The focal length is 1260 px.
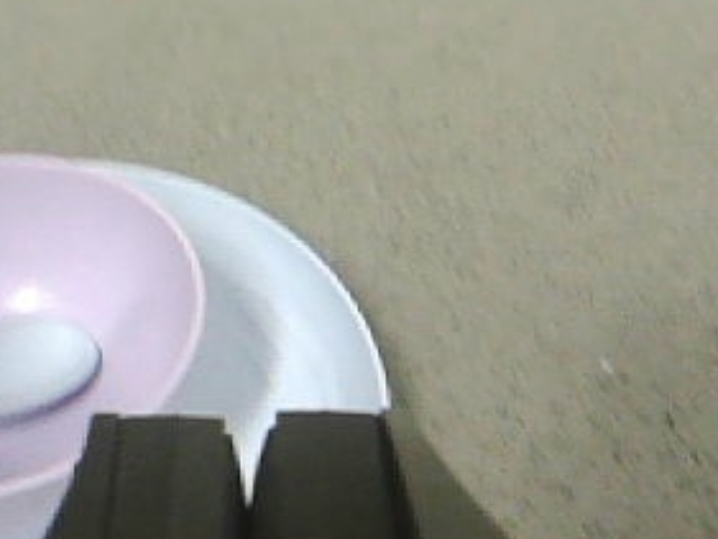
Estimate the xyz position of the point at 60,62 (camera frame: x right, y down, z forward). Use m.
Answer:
(-0.134, -0.093, 0.558)

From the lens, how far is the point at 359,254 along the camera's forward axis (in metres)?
0.48

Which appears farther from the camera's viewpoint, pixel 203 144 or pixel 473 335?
pixel 203 144

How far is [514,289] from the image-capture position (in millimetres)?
471

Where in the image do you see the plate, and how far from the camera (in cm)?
(287,315), 43.2 cm

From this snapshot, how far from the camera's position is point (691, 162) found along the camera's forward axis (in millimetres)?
529

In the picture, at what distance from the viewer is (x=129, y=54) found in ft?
1.85

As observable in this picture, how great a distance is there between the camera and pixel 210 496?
10.0 cm

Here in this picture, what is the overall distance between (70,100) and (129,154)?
0.05 metres

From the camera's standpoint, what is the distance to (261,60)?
0.57 m

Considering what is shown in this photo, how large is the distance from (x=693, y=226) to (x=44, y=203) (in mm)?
248

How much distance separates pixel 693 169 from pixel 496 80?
9.3 centimetres

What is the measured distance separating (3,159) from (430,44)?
0.23 m

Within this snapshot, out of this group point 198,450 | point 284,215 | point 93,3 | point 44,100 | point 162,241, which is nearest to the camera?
point 198,450

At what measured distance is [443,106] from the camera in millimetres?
548

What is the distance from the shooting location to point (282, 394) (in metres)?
0.42

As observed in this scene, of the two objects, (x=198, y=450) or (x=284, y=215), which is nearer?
(x=198, y=450)

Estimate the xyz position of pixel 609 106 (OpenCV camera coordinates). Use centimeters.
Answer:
(10.8, -7.1, 55.4)
